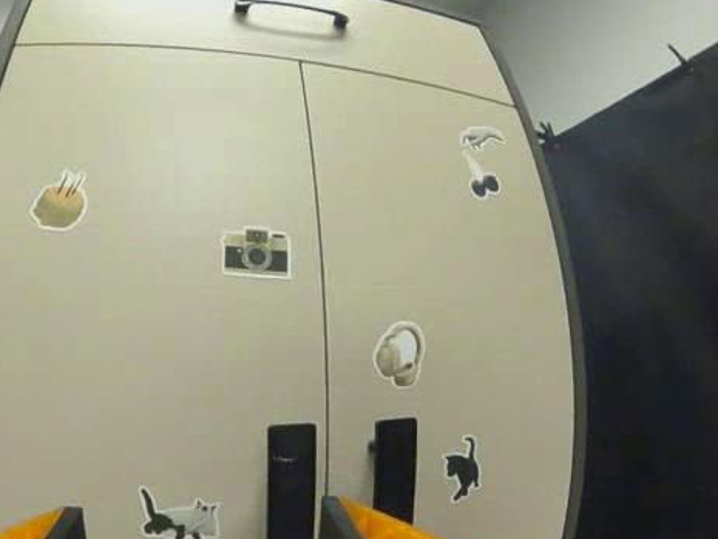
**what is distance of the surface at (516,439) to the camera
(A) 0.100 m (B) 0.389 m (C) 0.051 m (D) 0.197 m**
B

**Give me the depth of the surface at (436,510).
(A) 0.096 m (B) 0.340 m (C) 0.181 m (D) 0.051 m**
B

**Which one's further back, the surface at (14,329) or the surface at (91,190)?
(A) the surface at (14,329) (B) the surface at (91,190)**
B

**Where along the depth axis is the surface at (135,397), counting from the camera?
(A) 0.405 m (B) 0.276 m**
B

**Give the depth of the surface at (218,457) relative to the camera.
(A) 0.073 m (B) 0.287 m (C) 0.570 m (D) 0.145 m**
B

